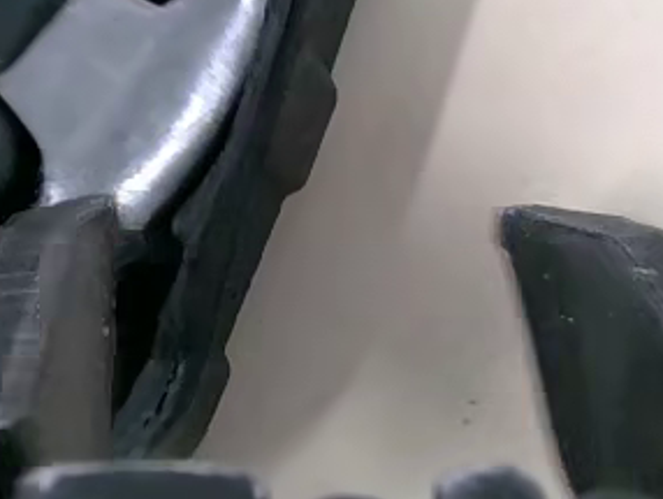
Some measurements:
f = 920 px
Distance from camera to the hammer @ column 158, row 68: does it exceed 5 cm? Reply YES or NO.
YES
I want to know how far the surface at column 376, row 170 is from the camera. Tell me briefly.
The surface at column 376, row 170 sits about 13.9 cm away.
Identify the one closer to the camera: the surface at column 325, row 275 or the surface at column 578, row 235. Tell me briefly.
The surface at column 578, row 235 is nearer.
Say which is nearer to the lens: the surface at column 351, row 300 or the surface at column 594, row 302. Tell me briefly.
That would be the surface at column 594, row 302.
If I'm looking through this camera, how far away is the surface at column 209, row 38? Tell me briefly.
Somewhere near 12.3 cm.
